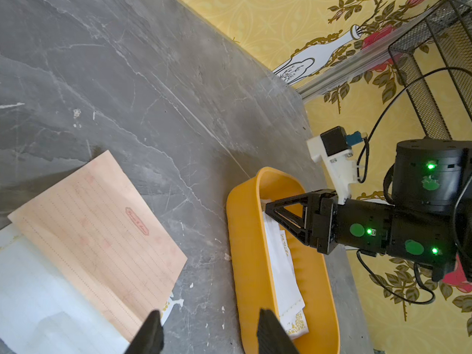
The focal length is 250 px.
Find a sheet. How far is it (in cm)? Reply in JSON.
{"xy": [90, 222], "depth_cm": 20.8}
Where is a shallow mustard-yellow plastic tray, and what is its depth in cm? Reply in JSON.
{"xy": [274, 185], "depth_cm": 37.7}
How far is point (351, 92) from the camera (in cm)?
75.0
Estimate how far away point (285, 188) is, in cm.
39.3
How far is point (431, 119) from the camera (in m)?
0.589
